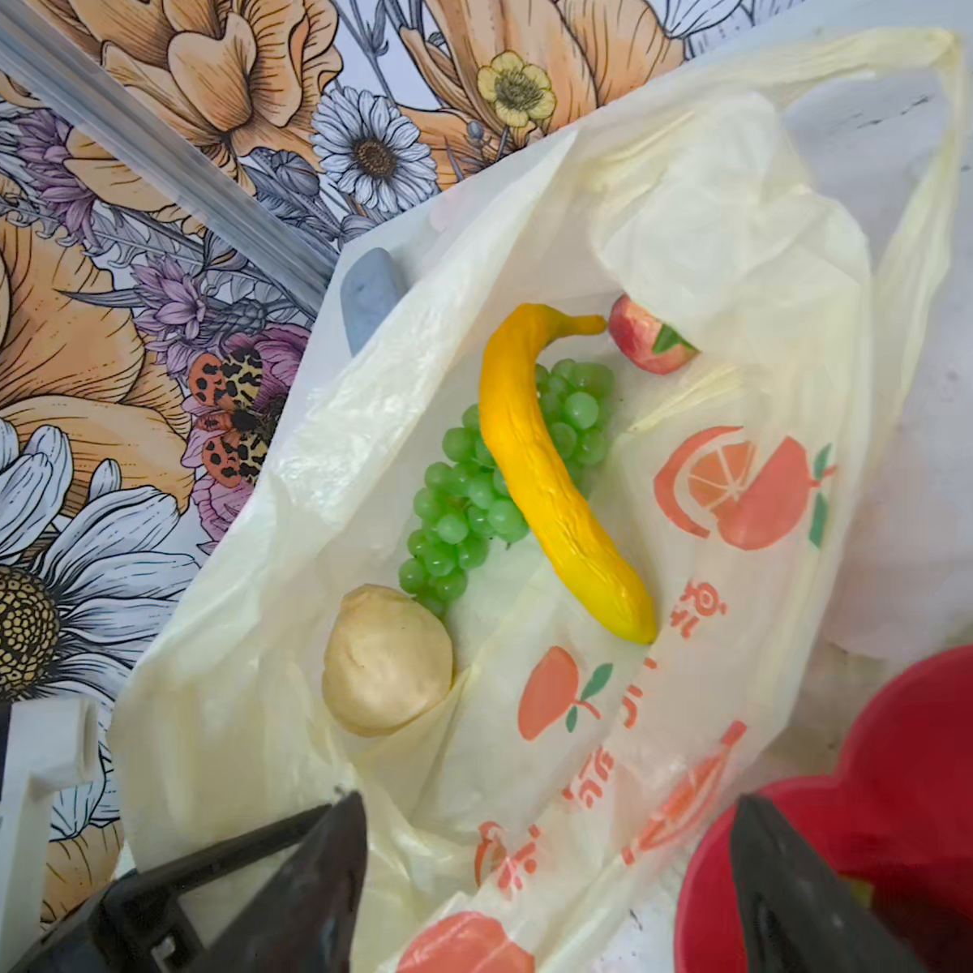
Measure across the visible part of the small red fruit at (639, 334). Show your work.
Actual size ≈ 4.5 cm
Endpoints: (611, 312), (679, 367)
Apparent size = √((679 − 611)² + (367 − 312)²) = 87 px
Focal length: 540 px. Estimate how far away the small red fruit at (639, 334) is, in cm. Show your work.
Distance from the camera = focal length × actual size ÷ apparent size = 540 × 4.5 ÷ 87 = 27.9 cm
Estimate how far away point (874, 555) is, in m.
0.22
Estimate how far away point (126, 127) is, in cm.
53.3
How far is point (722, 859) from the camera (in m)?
0.17
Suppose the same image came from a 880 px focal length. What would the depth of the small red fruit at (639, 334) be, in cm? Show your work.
Distance from the camera = focal length × actual size ÷ apparent size = 880 × 4.5 ÷ 87 = 45.5 cm
